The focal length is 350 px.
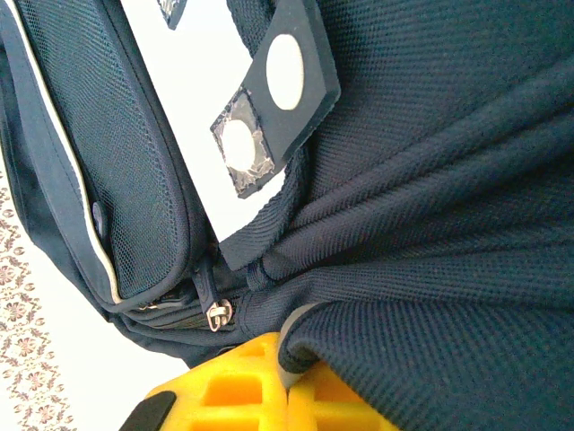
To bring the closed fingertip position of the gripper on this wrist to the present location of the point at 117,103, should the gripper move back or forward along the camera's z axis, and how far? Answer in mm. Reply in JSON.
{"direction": "forward", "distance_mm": 54}

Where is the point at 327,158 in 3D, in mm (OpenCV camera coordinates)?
(9, -14, 82)

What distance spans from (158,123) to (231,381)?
103 mm

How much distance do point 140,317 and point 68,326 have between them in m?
0.494

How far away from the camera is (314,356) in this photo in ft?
0.202

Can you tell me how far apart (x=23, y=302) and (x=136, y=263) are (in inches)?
19.93

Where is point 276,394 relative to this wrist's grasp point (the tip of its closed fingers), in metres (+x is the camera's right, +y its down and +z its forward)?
(-0.003, -0.004, -0.030)

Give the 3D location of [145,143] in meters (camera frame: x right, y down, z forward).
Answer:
(-0.056, -0.030, 0.140)

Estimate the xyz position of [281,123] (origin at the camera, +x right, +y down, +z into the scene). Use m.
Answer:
(-0.001, -0.022, 0.081)

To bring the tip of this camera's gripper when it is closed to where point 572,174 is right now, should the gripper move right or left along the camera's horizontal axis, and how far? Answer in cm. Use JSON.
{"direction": "right", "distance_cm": 4.1}

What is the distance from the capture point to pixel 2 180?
520 millimetres

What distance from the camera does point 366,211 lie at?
74mm

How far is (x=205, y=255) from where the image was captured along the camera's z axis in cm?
14.9

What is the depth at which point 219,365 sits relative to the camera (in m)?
0.073

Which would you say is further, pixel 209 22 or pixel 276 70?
pixel 209 22

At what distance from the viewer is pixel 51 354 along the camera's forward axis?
564mm

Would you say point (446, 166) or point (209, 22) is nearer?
point (446, 166)

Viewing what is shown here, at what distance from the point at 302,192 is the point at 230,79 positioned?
0.124 feet

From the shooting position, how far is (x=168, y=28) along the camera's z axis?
11.5 centimetres

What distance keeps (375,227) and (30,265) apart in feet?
2.076

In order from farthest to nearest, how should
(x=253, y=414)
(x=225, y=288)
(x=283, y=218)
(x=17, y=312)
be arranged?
(x=17, y=312)
(x=225, y=288)
(x=283, y=218)
(x=253, y=414)

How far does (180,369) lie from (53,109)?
0.753 feet

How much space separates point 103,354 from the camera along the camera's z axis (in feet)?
1.614

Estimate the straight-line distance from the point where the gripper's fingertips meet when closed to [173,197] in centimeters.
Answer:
7.6

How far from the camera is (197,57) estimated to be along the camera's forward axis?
0.352 feet

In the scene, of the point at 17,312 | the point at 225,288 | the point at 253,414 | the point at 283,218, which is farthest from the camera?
the point at 17,312
